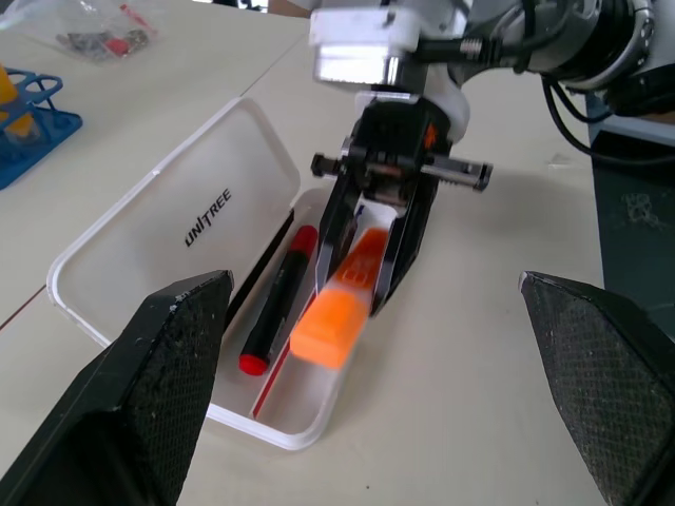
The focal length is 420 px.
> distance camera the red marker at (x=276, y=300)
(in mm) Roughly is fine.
276 millimetres
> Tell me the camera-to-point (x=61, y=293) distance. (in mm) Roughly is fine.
193 millimetres
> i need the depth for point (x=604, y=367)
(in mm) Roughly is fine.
70 millimetres
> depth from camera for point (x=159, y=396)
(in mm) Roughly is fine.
64 millimetres
